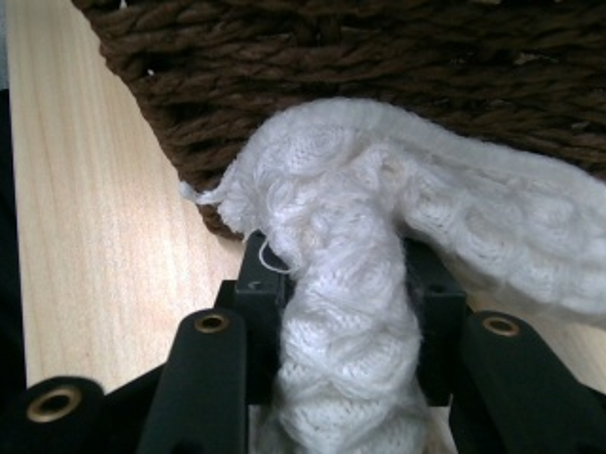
### Say which is more distant from the camera: the spot at <239, 180> or the spot at <294, 392>.
the spot at <239, 180>

### quick q: the spot at <525, 403> under 0.067 m from the cam? Reply YES or NO.
YES

### i need the depth for the white knitted cloth near <419, 218>
0.081 m

### How far away does the spot at <271, 263> sit from the point where this was shot?
0.080 m

### How far does the spot at <483, 150> sit from the spot at <302, 303>?
0.047 m

### camera to the spot at <423, 237> distance pls
0.084 m

### Along the viewing direction, how far away is the spot at <302, 303>?
0.069 m

